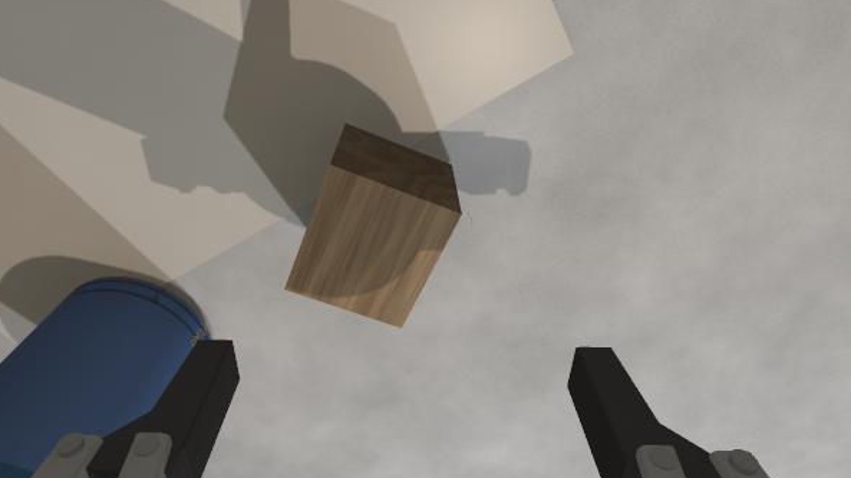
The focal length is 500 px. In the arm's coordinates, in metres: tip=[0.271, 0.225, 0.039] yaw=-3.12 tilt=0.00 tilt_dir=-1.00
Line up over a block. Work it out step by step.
Block: pixel (376, 227)
Going straight down, the gripper lands at: (404, 256)
Gap right in the image ≈ -0.009 m
Gap up in the image ≈ 0.011 m
Image right, in the arm's axes = (cos(yaw), sin(yaw)) = (cos(-3.12), sin(-3.12)) = (-1.000, -0.022)
Image up, in the arm's axes = (-sin(yaw), cos(yaw)) = (0.022, -1.000)
Move = gap right × image right + gap up × image up = -0.009 × (-1.000, -0.022) + 0.011 × (0.022, -1.000) = (0.009, -0.011) m
Goal = tip + move = (0.271, 0.225) + (0.009, -0.011) = (0.280, 0.214) m
Distance to move = √(0.009² + (-0.011)²) = 0.014 m
Lined up already (within 0.02 m)? 0.014 < 0.02, so yes
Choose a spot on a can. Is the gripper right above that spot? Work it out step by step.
Can: pixel (53, 396)
Going straight down, the gripper lands at: (404, 256)
Gap right in the image ≈ -0.119 m
Gap up in the image ≈ -0.040 m
Image right, in the arm's axes = (cos(yaw), sin(yaw)) = (cos(-3.12), sin(-3.12)) = (-1.000, -0.022)
Image up, in the arm's axes = (-sin(yaw), cos(yaw)) = (0.022, -1.000)
Move = gap right × image right + gap up × image up = -0.119 × (-1.000, -0.022) + (-0.040) × (0.022, -1.000) = (0.118, 0.043) m
Goal = tip + move = (0.271, 0.225) + (0.118, 0.043) = (0.389, 0.268) m
Distance to move = √(0.118² + 0.043²) = 0.126 m
Lined up (within 0.02 m)? 0.126 ≥ 0.02, so no
